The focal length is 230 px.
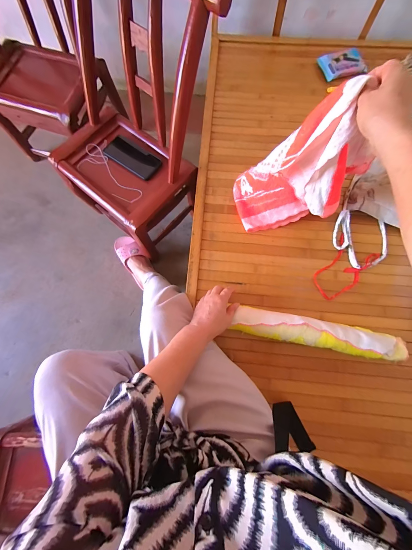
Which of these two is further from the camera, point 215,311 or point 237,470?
point 215,311

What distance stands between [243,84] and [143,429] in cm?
92.5

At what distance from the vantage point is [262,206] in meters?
0.588

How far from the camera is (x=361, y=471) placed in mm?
509

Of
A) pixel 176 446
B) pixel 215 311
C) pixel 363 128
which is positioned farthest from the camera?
pixel 215 311

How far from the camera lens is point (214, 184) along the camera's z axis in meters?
0.649

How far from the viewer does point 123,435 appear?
0.911ft

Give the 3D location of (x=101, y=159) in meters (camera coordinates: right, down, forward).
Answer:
(-0.317, -0.352, 0.711)

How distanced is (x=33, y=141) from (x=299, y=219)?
46.03 inches

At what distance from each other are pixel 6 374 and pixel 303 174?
1.083 m

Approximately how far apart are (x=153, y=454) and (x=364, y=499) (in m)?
0.230

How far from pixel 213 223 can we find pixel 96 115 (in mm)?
491

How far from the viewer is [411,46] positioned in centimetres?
73.0

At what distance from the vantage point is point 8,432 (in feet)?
1.958

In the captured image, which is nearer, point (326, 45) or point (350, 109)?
point (350, 109)

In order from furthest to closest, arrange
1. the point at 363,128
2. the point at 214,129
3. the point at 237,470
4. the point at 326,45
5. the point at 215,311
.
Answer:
the point at 326,45 > the point at 214,129 > the point at 215,311 > the point at 363,128 > the point at 237,470

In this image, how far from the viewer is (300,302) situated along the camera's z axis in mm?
565

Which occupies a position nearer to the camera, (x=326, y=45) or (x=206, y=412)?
(x=206, y=412)

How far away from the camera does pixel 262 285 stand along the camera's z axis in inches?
22.63

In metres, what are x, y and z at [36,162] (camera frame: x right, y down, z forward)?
(-0.740, -0.489, 1.021)

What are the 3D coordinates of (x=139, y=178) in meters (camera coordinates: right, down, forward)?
(-0.196, -0.283, 0.687)

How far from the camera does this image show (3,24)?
0.887 m

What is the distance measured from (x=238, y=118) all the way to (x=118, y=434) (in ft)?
2.668
